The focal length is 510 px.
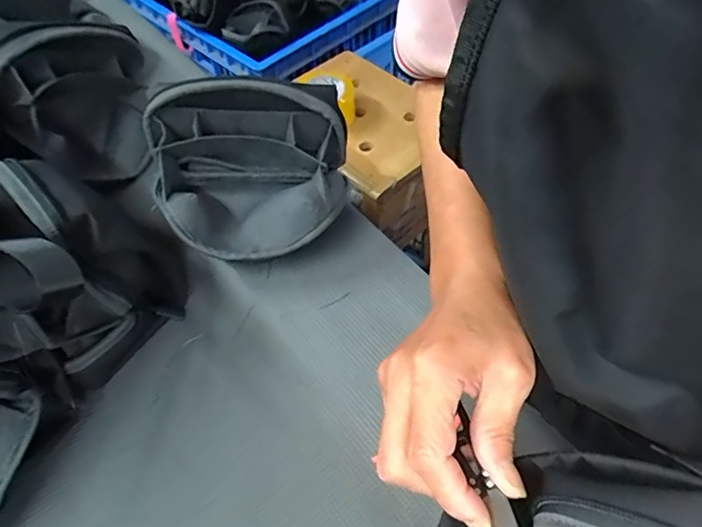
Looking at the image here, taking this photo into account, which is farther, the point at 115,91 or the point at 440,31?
the point at 115,91

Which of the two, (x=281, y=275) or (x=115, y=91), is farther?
(x=115, y=91)

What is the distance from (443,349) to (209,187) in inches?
13.16

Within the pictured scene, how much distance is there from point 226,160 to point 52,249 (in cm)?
23.8

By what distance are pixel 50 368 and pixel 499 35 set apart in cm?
36.2

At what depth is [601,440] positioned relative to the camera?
0.948 ft

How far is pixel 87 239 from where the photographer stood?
34.9cm

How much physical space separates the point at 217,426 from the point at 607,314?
0.957 ft

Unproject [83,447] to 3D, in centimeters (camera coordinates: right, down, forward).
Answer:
(-19.3, 13.3, 36.9)

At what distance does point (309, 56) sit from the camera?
121.8 cm

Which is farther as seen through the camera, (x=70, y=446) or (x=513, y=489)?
(x=70, y=446)

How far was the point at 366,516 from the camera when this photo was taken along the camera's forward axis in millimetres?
348

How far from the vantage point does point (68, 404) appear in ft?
1.222

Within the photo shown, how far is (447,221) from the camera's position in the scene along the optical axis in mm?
299

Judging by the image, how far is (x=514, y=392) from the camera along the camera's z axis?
22.9 centimetres

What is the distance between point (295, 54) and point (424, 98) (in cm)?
91.4

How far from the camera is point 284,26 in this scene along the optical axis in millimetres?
1138

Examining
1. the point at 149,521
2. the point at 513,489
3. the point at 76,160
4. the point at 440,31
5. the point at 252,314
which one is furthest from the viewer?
the point at 76,160

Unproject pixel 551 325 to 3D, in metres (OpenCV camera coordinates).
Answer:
(0.093, 0.029, 0.236)

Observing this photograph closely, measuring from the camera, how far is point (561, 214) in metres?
0.202

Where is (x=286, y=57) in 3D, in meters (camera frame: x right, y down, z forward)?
(-0.146, -0.469, 1.161)

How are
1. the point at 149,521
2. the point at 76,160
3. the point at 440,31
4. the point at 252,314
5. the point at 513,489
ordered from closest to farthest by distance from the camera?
the point at 513,489 → the point at 440,31 → the point at 149,521 → the point at 252,314 → the point at 76,160

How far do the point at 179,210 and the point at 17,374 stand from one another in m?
0.168
